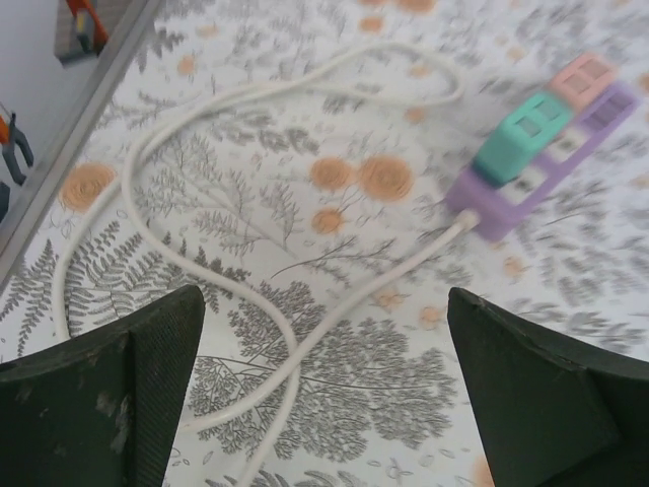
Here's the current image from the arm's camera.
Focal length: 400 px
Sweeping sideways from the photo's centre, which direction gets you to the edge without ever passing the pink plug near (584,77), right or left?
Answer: Left
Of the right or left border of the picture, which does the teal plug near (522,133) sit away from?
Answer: Left
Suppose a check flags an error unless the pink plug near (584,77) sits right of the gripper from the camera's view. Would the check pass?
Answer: Yes
